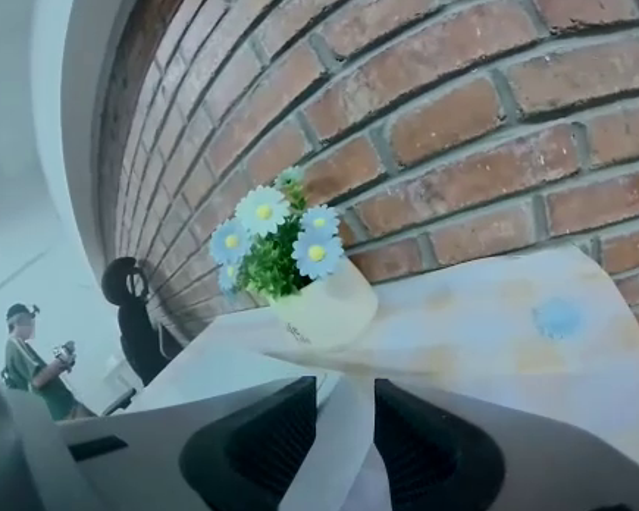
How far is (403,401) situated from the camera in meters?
0.075

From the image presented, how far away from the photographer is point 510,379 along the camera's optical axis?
94mm

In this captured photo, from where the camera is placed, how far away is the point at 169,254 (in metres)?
0.603

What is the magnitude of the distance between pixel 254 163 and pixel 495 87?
28.3 cm

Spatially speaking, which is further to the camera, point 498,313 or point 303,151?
point 303,151

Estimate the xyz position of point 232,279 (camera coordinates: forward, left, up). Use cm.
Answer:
(20.4, 8.1, -2.2)

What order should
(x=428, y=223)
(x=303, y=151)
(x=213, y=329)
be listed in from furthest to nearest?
(x=213, y=329) > (x=303, y=151) > (x=428, y=223)

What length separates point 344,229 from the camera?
0.894 feet

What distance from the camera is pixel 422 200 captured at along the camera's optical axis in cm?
20.7

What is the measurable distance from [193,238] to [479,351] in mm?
544

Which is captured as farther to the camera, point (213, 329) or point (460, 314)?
point (213, 329)

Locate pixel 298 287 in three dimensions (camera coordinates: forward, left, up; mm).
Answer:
(210, 20, -30)

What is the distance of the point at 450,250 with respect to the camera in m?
0.215

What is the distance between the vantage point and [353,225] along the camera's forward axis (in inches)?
10.36

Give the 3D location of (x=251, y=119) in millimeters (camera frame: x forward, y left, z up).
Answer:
(260, 89, 172)

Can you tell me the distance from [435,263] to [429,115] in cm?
15.5

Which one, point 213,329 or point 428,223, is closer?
point 428,223

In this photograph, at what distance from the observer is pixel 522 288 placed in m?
0.140

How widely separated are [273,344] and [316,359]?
0.110 metres

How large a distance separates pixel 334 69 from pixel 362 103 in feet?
0.151

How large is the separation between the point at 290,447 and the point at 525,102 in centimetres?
28.3

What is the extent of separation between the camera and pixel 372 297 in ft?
0.789

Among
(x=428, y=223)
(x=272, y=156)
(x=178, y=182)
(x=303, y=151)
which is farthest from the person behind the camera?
(x=178, y=182)
